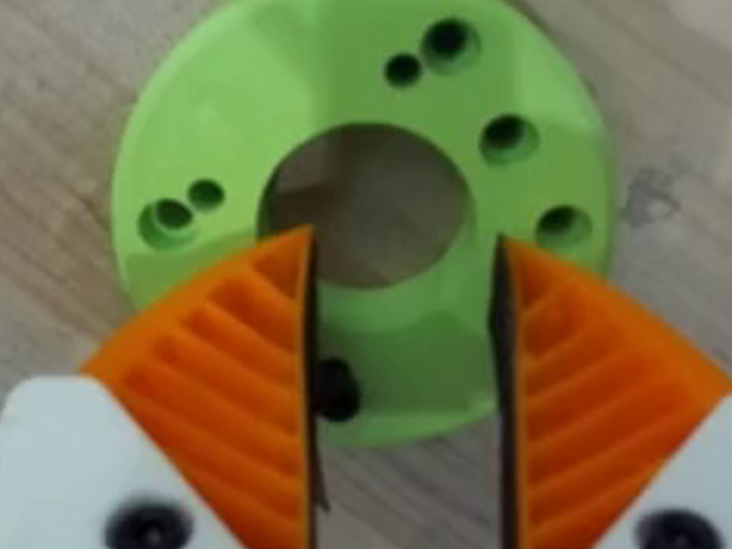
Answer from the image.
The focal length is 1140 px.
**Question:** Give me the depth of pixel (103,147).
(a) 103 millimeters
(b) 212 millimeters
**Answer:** b

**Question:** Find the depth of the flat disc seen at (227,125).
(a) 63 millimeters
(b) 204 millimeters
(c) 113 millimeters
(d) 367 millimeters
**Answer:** b

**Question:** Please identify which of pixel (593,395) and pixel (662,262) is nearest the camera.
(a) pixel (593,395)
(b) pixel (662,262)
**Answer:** a

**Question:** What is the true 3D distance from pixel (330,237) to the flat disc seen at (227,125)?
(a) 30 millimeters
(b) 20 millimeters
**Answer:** a

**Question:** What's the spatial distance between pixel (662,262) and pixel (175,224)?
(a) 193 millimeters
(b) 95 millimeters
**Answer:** b

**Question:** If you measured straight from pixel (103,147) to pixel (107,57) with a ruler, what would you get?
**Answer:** 17 millimeters

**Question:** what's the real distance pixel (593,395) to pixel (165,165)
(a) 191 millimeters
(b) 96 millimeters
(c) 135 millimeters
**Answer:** b

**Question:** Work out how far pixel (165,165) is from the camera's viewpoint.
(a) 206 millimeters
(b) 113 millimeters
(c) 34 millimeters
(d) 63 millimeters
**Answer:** a

